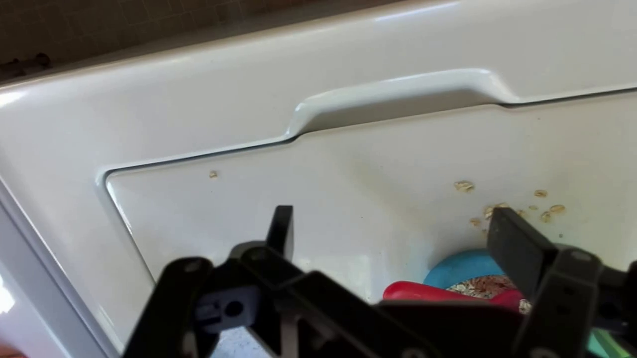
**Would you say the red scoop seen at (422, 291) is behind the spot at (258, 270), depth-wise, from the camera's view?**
Yes

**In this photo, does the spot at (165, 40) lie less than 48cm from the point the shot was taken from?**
No

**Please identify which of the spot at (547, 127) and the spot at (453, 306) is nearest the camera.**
spot at (453, 306)

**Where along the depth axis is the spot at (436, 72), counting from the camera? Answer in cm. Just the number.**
24.9

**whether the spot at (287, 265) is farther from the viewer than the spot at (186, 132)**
No

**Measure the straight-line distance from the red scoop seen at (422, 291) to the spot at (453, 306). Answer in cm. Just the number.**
16.3

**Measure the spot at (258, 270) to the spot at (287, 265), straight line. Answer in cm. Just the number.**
0.9

